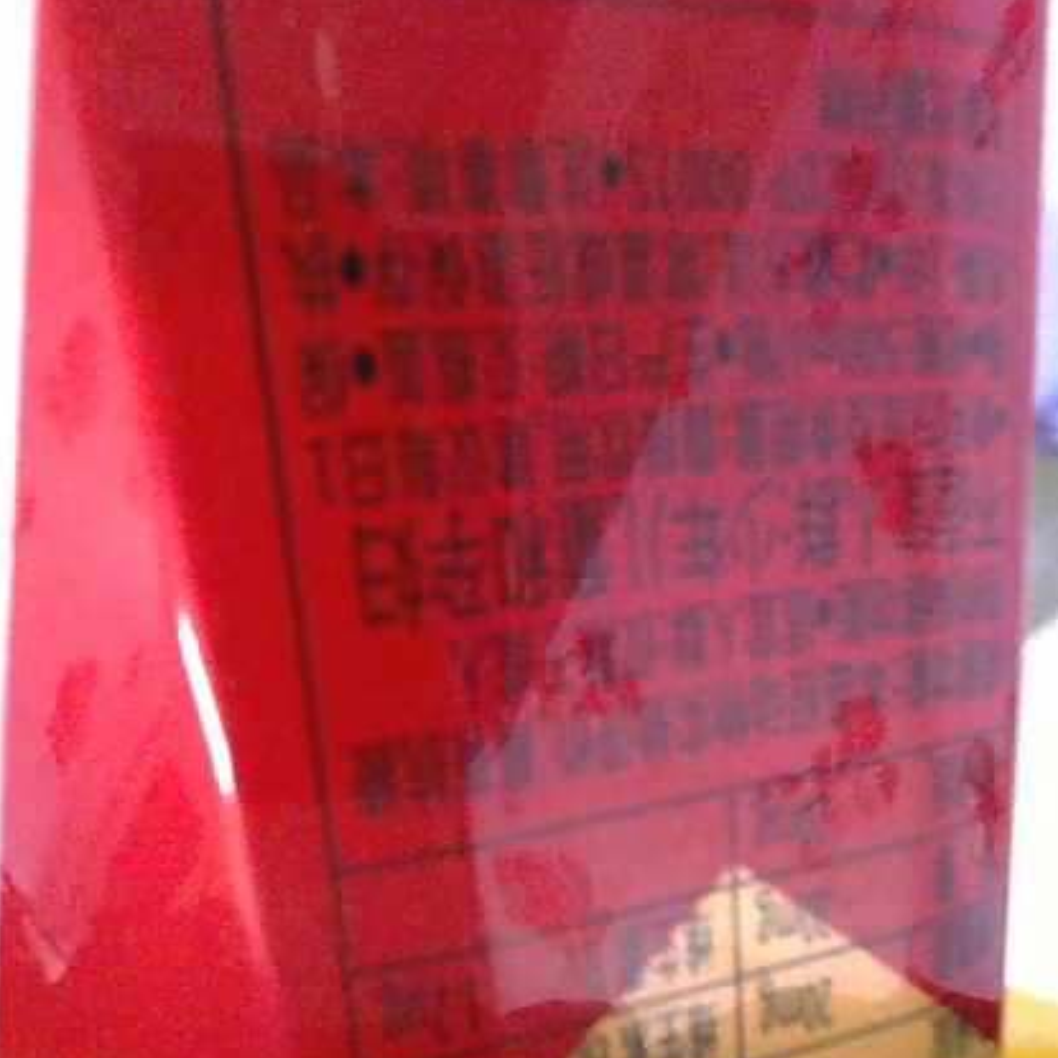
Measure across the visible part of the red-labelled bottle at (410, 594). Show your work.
Real span: about 5.6 cm
Opposite edges: (13, 581), (1020, 614)
Span in the image = sqrt((1020 - 13)^2 + (614 - 581)^2) = 1008 px
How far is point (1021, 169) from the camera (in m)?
0.06
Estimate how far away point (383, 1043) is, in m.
0.05
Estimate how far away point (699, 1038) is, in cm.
5.2
